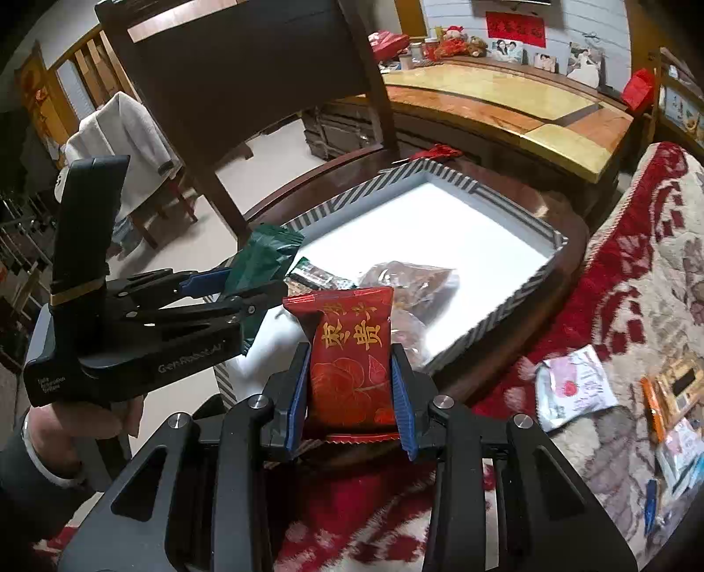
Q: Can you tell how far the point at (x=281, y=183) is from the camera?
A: about 138.2 centimetres
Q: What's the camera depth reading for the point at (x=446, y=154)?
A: about 36.9 centimetres
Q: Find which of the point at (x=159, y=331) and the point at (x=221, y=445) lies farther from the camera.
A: the point at (x=159, y=331)
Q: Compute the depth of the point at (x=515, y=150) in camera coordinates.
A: about 41.0 centimetres
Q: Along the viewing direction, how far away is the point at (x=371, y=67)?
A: about 33.9 centimetres
